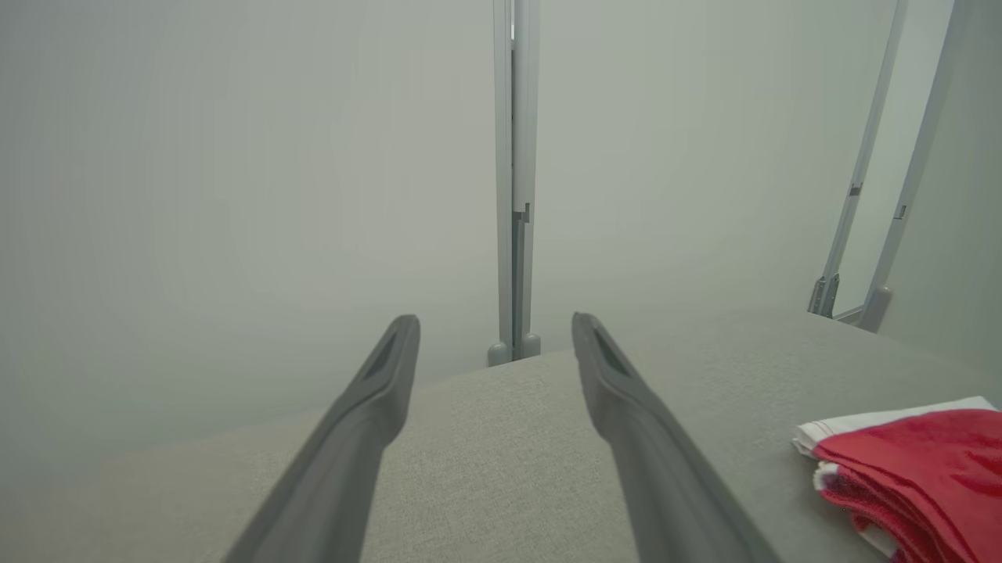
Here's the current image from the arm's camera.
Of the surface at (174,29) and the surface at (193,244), the surface at (174,29) is higher.
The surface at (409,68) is 35.7 cm above the table.
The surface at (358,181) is 20.9 cm above the table.
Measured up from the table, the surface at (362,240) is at 12.3 cm.
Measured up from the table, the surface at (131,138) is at 27.6 cm.
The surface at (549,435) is 0.0 cm above the table.
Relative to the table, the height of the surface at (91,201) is 20.9 cm.
